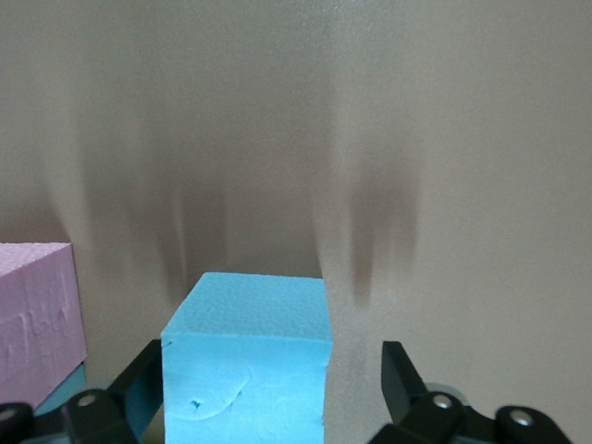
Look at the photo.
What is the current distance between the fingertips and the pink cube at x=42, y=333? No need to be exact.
About 10 cm.
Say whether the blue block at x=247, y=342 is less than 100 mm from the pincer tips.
Yes.
